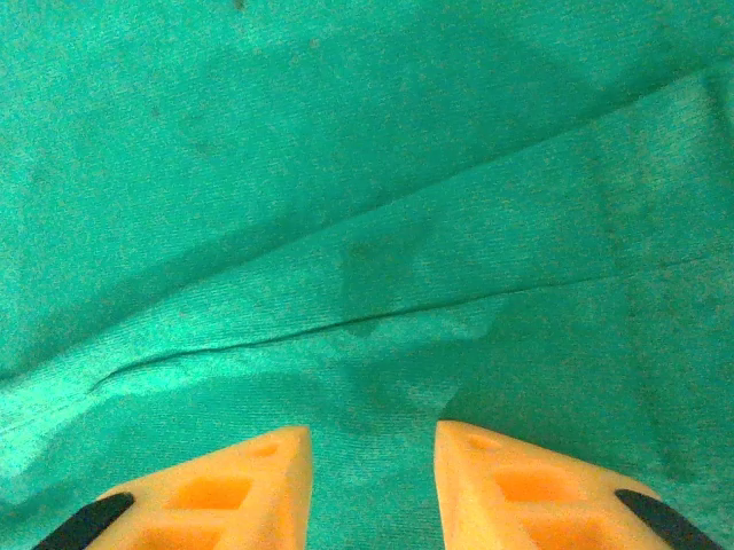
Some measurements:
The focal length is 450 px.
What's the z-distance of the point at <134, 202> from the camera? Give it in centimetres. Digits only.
10.7

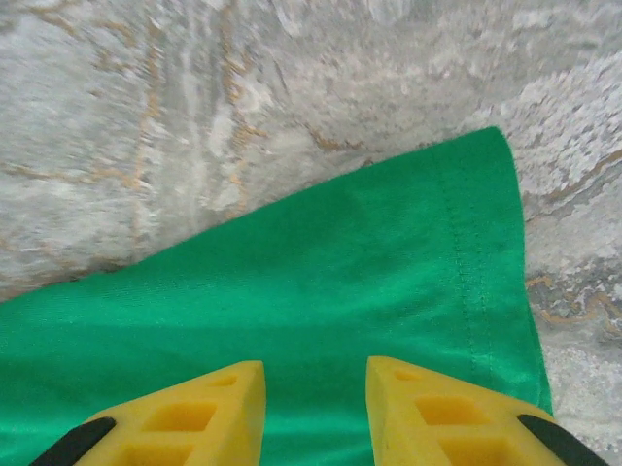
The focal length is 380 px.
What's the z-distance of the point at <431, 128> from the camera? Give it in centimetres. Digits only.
12.3

